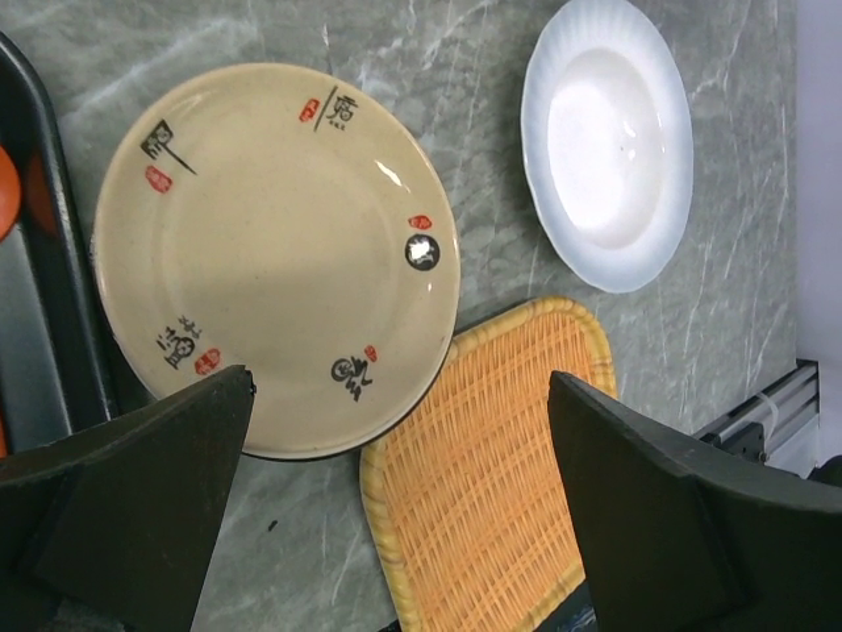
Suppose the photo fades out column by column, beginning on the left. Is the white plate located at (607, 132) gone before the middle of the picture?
no
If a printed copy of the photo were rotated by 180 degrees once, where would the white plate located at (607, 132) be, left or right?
left
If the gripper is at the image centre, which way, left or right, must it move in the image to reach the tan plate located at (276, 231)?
left
